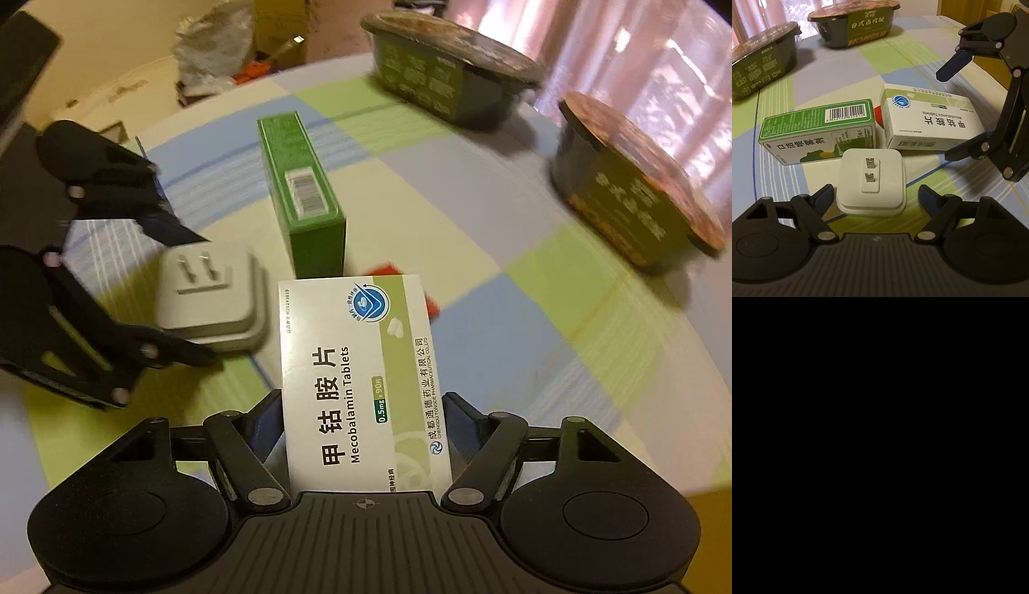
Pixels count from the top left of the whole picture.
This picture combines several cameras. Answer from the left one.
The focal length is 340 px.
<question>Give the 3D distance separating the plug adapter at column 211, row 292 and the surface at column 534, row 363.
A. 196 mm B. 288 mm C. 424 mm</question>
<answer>A</answer>
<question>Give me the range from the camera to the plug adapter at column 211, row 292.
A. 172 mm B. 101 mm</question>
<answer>A</answer>
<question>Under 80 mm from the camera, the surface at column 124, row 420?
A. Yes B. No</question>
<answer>B</answer>
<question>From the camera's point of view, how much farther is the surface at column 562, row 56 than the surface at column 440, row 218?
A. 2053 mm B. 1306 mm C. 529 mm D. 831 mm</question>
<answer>C</answer>
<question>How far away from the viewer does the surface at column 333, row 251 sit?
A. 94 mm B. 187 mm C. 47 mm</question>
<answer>B</answer>
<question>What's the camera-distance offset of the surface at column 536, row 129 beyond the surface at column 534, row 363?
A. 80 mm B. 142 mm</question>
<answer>B</answer>
